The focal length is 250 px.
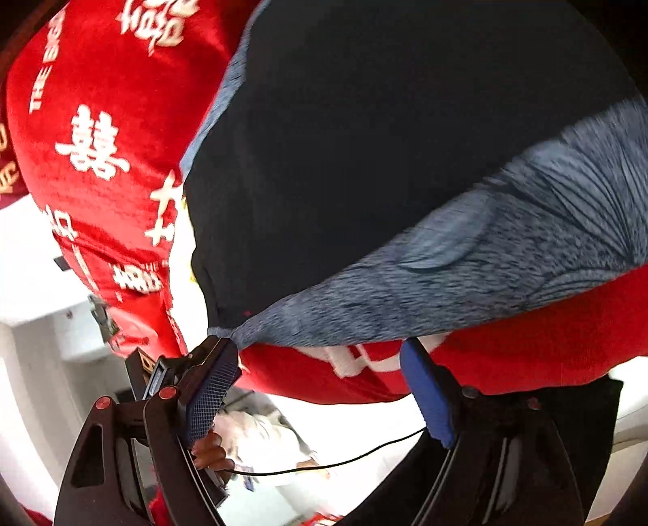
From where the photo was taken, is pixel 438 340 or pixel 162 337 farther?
pixel 162 337

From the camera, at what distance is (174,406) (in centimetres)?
6.2

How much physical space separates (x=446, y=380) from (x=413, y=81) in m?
0.161

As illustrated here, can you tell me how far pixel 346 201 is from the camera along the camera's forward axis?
0.173 meters

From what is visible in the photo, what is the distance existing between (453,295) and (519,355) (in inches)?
2.70

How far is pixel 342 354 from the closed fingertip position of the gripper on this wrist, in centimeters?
11.8

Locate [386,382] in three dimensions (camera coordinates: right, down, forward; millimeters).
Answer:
(62, 113, 225)

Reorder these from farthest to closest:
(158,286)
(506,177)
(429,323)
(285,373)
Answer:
(158,286) → (285,373) → (429,323) → (506,177)

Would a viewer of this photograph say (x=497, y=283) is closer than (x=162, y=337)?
Yes

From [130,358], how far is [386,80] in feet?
1.432

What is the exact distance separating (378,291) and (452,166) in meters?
0.087

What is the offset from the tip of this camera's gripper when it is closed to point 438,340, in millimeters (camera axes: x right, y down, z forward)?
(76, 12, 24)

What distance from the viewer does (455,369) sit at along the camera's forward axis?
0.152 m

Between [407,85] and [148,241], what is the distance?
858 millimetres

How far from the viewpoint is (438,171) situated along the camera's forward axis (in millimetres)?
123

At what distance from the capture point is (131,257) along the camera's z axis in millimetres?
769

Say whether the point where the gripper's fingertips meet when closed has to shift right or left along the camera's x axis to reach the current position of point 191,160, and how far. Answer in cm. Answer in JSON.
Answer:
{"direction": "left", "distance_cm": 22.2}

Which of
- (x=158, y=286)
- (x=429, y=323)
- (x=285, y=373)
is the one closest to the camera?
(x=429, y=323)

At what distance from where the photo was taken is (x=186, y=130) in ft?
1.278

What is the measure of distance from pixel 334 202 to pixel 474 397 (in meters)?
0.152

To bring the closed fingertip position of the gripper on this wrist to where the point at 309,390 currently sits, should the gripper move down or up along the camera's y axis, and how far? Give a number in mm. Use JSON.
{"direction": "down", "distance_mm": 128}

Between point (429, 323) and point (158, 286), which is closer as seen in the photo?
point (429, 323)

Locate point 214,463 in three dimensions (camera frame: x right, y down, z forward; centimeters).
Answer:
(-14.0, 25.0, 22.5)

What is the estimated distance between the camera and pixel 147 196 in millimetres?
507

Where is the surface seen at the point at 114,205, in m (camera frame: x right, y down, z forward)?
(-0.579, -0.173, 0.498)

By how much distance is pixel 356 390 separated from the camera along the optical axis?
0.255m

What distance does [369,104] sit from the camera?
0.142 meters
